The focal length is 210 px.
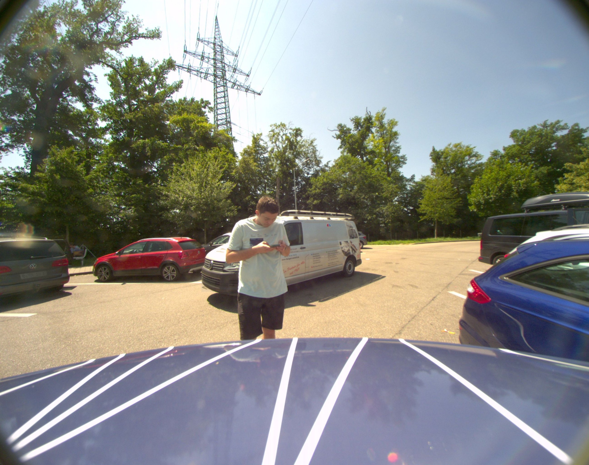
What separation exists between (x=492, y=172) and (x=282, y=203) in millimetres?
27129

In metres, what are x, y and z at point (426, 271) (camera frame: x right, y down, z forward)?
(5.05, 1.42, 7.97)

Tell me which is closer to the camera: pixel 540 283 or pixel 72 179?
pixel 540 283

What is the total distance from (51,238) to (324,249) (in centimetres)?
2217

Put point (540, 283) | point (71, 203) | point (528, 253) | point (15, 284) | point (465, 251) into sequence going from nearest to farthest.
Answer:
point (540, 283)
point (528, 253)
point (15, 284)
point (71, 203)
point (465, 251)

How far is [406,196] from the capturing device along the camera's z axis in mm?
36682

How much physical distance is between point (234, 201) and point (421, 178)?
40.1 m

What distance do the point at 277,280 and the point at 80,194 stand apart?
54.3ft

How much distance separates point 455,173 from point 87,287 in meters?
48.8

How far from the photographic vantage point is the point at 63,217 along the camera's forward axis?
11.6m

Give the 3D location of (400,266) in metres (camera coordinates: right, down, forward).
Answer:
(4.66, 1.41, 9.22)

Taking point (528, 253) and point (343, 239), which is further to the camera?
point (343, 239)

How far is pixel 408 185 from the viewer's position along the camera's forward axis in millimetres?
38105

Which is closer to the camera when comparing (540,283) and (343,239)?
(540,283)

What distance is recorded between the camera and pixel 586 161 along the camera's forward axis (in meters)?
14.0

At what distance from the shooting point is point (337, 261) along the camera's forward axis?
246 inches

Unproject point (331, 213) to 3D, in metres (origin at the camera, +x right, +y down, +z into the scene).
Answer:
(4.76, -2.75, 27.43)

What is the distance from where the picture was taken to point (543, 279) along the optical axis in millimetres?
1401

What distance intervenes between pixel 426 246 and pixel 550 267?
1979 cm

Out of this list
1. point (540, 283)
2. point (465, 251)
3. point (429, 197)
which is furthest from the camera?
point (429, 197)

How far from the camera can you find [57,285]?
5552 millimetres

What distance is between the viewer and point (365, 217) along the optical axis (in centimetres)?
2601

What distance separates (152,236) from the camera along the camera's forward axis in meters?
20.1
